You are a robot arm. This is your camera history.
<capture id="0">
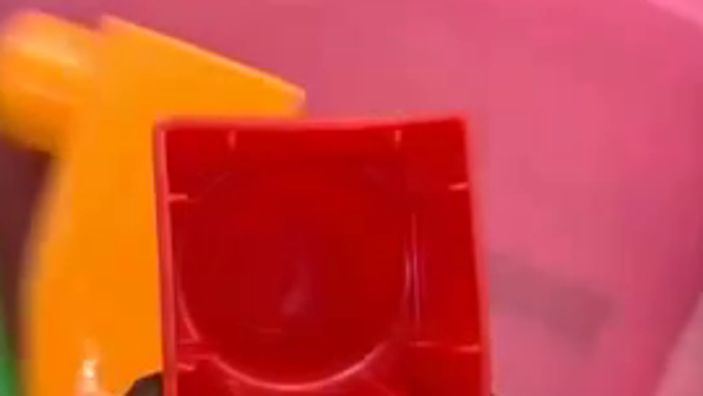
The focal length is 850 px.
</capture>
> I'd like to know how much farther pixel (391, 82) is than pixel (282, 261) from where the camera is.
11.9 centimeters.
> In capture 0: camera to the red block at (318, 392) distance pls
8.7 centimeters.
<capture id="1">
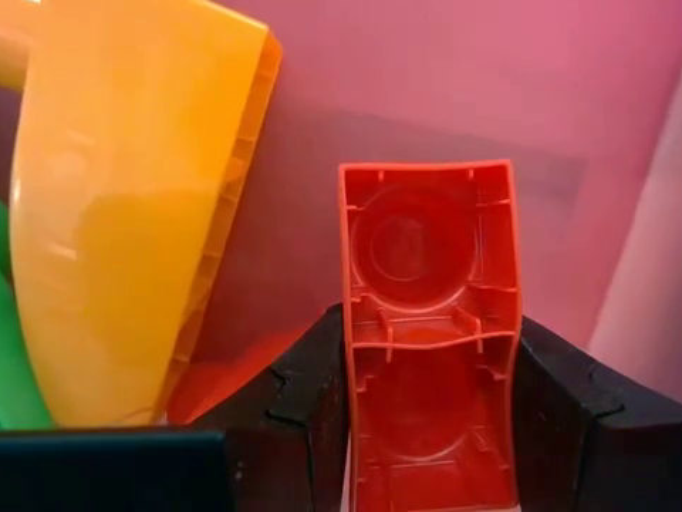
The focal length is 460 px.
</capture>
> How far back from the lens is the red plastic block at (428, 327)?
9.4 centimeters.
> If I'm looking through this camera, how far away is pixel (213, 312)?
13.6 centimeters.
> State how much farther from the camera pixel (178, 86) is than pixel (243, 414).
2.1 centimeters.
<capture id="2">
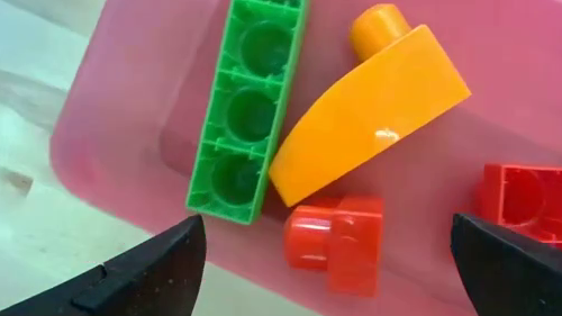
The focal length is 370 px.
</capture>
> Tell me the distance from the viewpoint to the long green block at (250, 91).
16.9 centimeters.
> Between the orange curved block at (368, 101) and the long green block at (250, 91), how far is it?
5.3 centimeters.
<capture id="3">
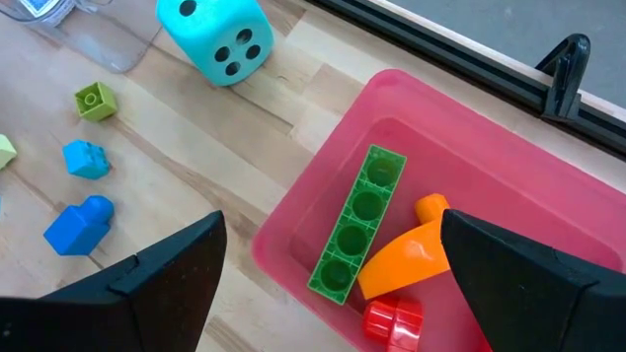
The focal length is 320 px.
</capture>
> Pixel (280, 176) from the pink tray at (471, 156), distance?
17.8 centimeters.
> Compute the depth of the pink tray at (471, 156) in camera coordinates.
29.1 centimeters.
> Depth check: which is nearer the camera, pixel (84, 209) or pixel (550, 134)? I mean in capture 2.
Pixel (550, 134).
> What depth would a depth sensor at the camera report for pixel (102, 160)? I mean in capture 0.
15.6 centimeters.
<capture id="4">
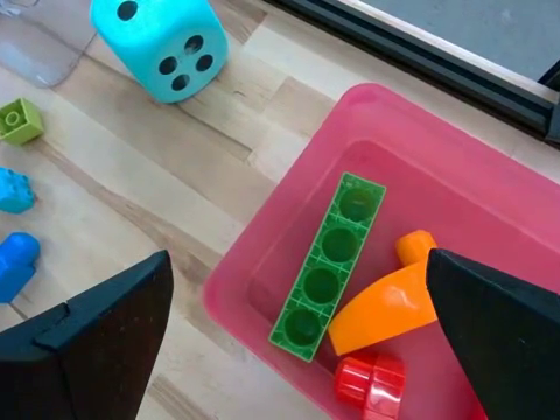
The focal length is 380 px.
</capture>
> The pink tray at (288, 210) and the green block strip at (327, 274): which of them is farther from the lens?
The pink tray.
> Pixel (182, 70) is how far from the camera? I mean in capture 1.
8.2 centimeters.
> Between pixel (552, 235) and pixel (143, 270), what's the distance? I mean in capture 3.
31.3 centimeters.
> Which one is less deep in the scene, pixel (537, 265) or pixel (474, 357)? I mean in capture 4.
Pixel (474, 357).
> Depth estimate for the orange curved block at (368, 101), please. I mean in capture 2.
15.9 centimeters.
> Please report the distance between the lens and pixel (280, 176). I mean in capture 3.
31.6 centimeters.
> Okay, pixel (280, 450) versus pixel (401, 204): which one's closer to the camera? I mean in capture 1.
Pixel (280, 450).
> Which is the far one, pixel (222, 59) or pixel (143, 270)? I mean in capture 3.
Pixel (222, 59).
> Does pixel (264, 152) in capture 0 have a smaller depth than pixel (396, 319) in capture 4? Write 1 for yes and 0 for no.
1
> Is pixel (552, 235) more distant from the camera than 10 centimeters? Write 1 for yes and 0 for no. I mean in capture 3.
1
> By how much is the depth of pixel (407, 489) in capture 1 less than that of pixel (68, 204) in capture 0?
6.4 centimeters.
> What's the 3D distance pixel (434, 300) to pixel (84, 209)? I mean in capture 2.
20.4 centimeters.
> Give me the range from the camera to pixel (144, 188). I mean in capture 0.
15.8 centimeters.
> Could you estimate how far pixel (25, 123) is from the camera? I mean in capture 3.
37.9 centimeters.
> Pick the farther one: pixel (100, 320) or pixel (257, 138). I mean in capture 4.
Pixel (257, 138).
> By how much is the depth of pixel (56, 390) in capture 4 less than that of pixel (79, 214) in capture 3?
24.9 centimeters.
